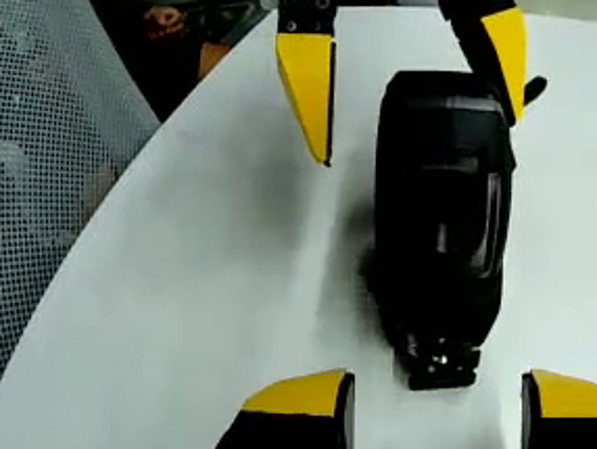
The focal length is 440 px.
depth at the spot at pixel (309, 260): 208 mm
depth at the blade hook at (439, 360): 144 mm
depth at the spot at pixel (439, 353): 144 mm
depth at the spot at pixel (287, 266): 208 mm
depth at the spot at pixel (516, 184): 223 mm
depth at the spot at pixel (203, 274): 210 mm
